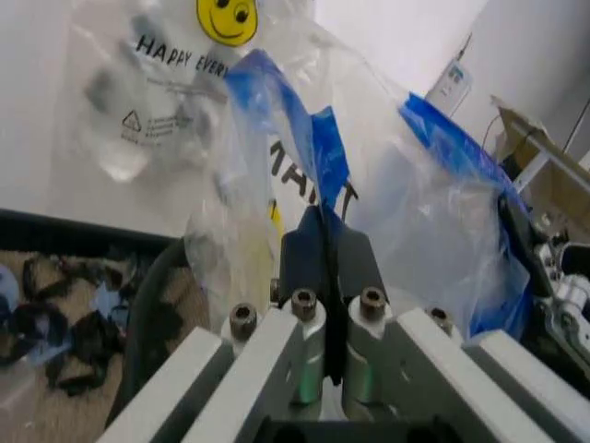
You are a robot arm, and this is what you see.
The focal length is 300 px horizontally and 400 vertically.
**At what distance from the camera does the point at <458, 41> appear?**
Roughly 63.7 centimeters.

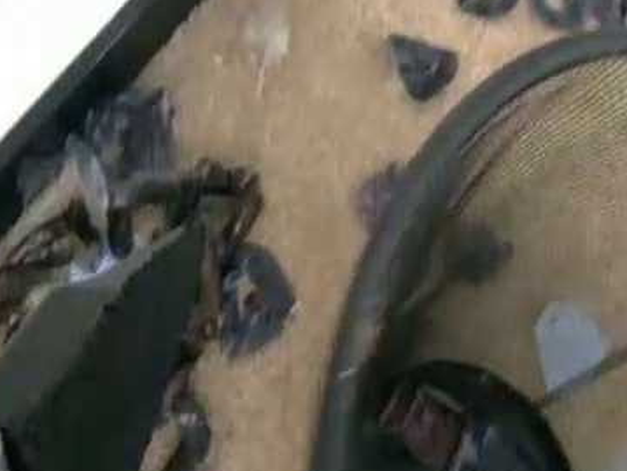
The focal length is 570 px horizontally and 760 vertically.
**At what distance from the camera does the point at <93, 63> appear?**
Roughly 38.8 centimeters.

